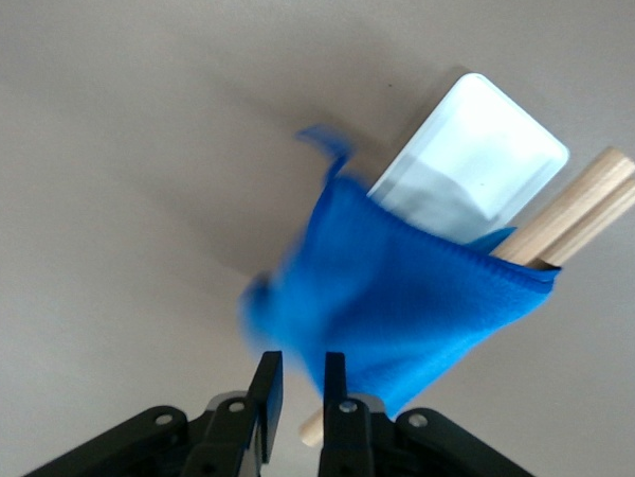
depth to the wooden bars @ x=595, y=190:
18cm.
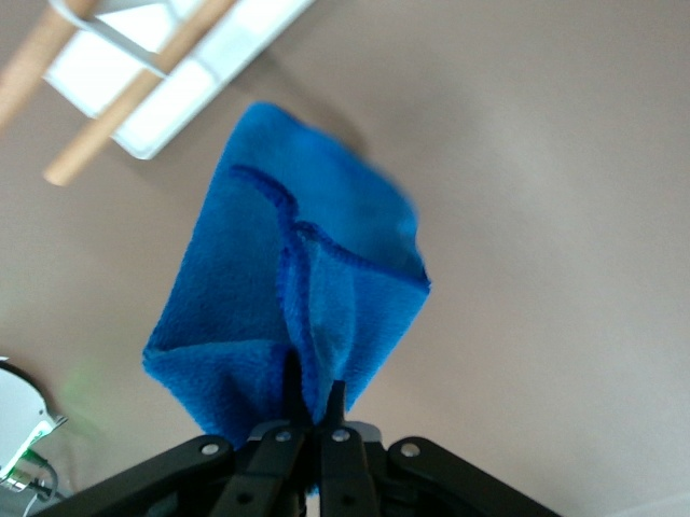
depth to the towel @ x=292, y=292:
19cm.
